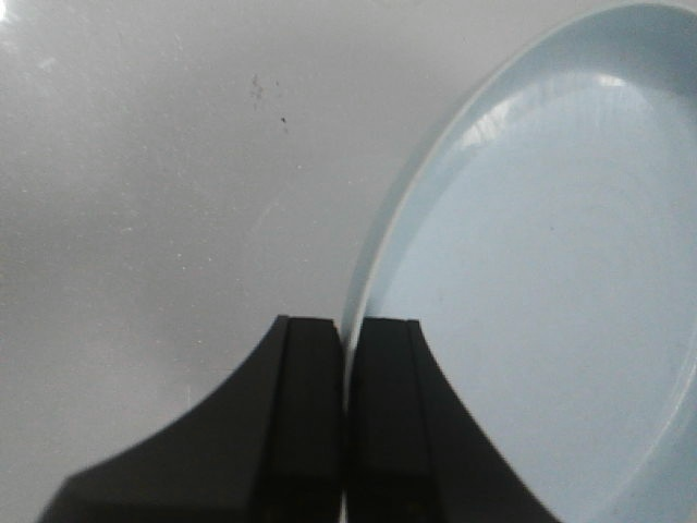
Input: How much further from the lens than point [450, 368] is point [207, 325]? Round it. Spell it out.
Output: seven centimetres
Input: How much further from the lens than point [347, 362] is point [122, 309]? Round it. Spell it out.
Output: ten centimetres
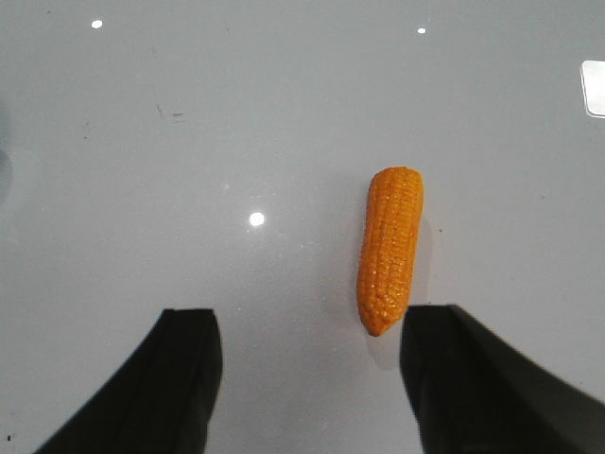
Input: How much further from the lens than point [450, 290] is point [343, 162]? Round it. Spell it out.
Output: seven centimetres
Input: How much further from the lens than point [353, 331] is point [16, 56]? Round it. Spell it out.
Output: nineteen centimetres
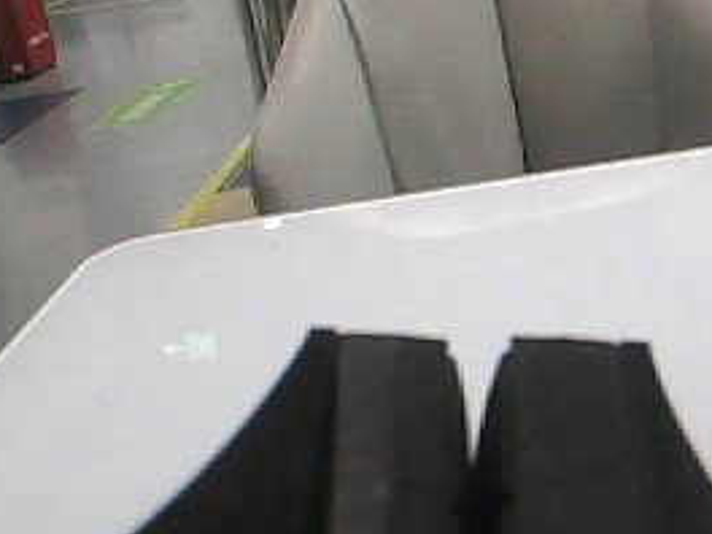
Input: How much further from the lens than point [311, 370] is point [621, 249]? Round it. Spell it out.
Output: sixty-four centimetres
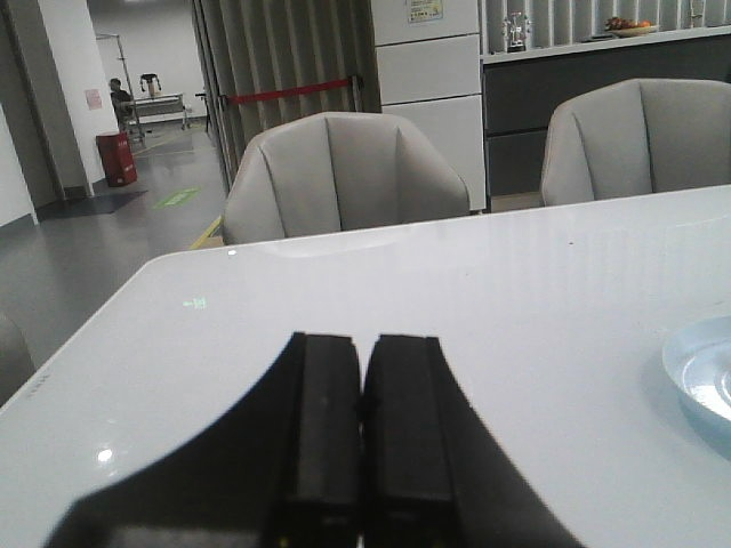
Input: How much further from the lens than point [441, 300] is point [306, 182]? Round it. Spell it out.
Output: fifty-five centimetres
